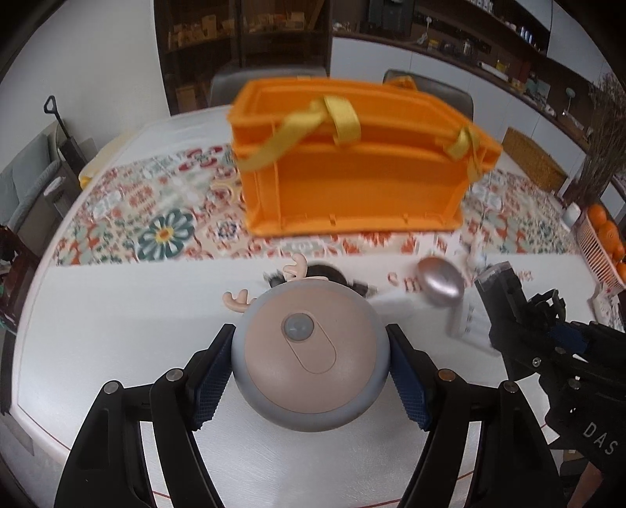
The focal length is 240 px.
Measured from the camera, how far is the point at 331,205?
26.1 cm

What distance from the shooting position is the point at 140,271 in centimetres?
24.5

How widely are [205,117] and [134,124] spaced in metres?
1.31

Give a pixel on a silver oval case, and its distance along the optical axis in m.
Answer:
[442, 283], 0.221 m

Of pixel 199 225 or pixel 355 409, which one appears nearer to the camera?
pixel 355 409

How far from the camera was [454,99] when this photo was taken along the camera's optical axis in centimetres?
59.5

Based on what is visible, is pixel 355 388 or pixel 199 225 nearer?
pixel 355 388

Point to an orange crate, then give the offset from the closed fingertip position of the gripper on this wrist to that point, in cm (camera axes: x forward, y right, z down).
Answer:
(352, 172), offset (9.4, 4.2, -12.8)

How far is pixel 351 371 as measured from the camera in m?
0.09

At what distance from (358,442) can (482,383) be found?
0.14 metres

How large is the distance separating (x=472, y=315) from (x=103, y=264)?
0.47 metres

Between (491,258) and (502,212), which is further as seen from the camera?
(502,212)

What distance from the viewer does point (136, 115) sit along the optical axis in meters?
1.11

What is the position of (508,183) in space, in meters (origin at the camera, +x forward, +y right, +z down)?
(0.427, 0.503, -0.210)

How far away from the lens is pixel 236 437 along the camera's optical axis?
0.514ft

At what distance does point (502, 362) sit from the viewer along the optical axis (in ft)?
0.63

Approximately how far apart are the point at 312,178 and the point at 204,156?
0.29 metres

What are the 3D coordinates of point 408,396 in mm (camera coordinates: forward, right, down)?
(78, 38, 51)

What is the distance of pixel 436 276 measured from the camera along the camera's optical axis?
0.23m
